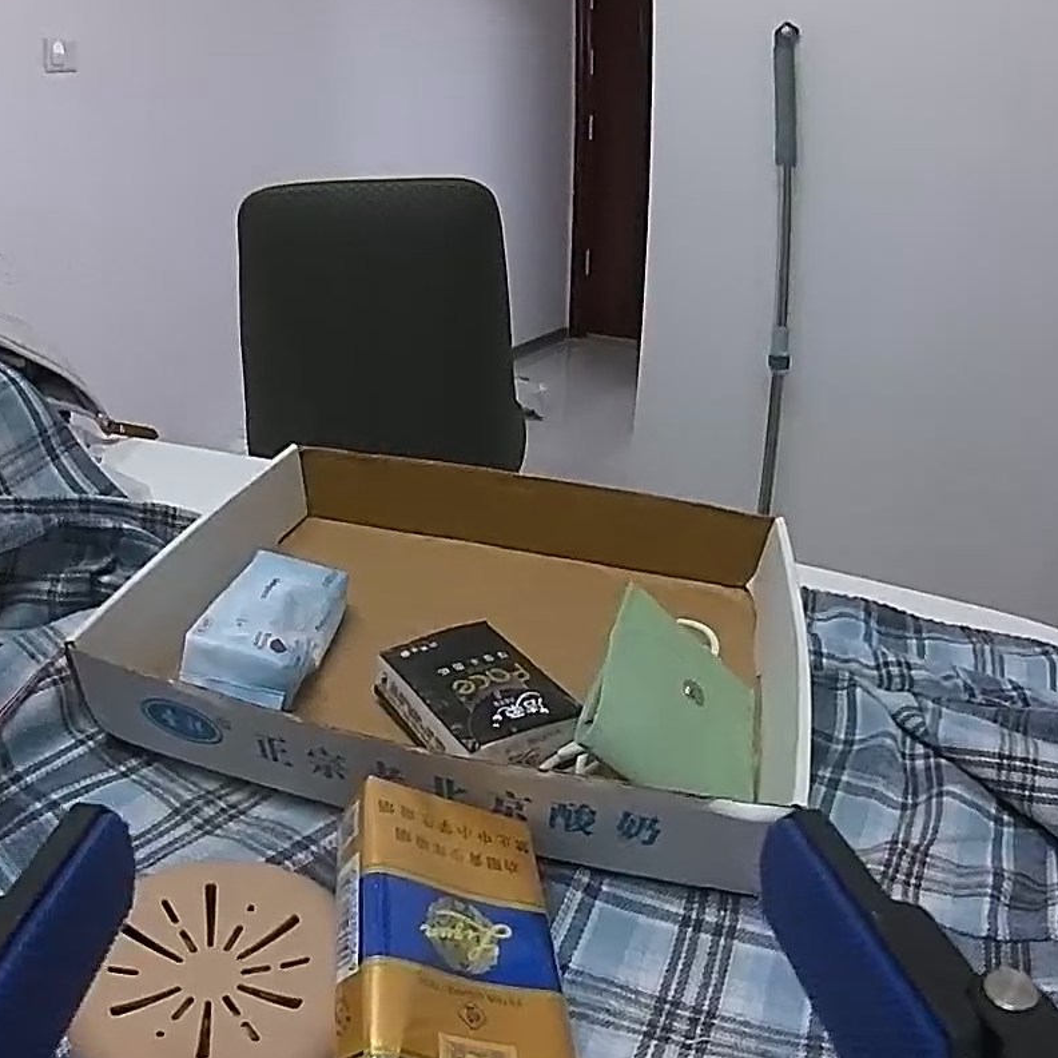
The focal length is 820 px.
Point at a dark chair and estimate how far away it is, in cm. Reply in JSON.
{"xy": [377, 321], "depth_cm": 104.5}
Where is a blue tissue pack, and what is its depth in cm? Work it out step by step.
Pixel: (262, 639)
Edge pixels: (206, 609), (328, 647)
Apparent span = sqrt((328 - 206)^2 + (647 - 609)^2) = 128 px
Actual span ≈ 4.9 cm
Distance from the camera = focal length * actual span / apparent span = 820 * 4.9 / 128 = 31.4 cm
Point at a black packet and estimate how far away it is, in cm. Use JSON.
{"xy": [476, 704], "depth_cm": 26.8}
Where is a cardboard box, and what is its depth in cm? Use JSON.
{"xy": [444, 764], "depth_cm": 22.7}
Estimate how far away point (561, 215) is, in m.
3.818
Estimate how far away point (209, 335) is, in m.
2.149
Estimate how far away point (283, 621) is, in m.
0.299
